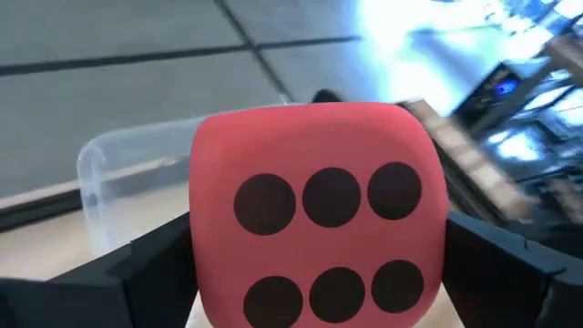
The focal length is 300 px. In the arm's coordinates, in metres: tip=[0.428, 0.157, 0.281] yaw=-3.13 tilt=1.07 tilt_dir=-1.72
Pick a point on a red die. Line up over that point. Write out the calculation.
Red die: pixel (319, 195)
Where the gripper would land: (320, 218)
Offset right in the image ≈ -0.011 m
Offset up in the image ≈ -0.011 m, ignoring height (the point only appears above the landing spot because of the viewpoint)
Image right, in the arm's axes = (cos(yaw), sin(yaw)) = (cos(-3.13), sin(-3.13)) = (-1.000, -0.012)
Image up, in the arm's axes = (-sin(yaw), cos(yaw)) = (0.012, -1.000)
Move = offset right × image right + offset up × image up = -0.011 × (-1.000, -0.012) + (-0.011) × (0.012, -1.000) = (0.011, 0.011) m
Target = tip + move = (0.428, 0.157) + (0.011, 0.011) = (0.439, 0.168) m
Length of the move = √(0.011² + 0.011²) = 0.016 m
Lined up before moving (within 0.02 m)? 0.016 < 0.02, so yes
